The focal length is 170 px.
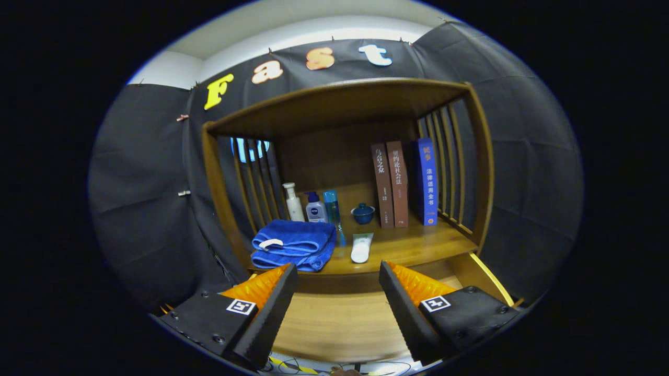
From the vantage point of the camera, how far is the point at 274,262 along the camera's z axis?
327 mm

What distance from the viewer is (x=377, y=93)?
0.261m

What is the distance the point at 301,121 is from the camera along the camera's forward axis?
0.405 meters

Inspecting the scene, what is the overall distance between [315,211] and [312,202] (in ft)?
0.113

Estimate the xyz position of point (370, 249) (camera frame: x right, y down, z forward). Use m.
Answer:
(0.076, 0.147, 0.376)

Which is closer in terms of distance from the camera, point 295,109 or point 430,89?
point 430,89

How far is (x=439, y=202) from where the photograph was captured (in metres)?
0.469

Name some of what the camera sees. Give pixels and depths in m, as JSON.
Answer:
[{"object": "small blue cup", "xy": [362, 213], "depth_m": 0.515}, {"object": "countertop", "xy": [417, 246], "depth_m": 0.345}, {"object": "folded blue towel", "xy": [294, 244], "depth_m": 0.356}, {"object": "white tube", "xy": [361, 247], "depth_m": 0.364}, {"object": "drawer", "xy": [339, 321], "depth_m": 0.268}]

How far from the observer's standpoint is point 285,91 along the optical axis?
864mm

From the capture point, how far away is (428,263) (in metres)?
0.278

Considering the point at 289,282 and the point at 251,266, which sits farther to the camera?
the point at 251,266

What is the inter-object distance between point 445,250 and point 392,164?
274 millimetres

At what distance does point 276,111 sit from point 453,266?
23.09 inches

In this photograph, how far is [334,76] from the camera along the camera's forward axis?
0.830 meters

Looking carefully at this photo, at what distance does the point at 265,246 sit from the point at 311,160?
39.2 centimetres

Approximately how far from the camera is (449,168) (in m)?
0.374

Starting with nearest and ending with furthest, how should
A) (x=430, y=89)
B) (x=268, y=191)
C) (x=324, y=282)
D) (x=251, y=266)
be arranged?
(x=430, y=89) → (x=251, y=266) → (x=324, y=282) → (x=268, y=191)

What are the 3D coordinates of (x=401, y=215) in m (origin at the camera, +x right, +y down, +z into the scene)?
(0.175, 0.065, 0.453)
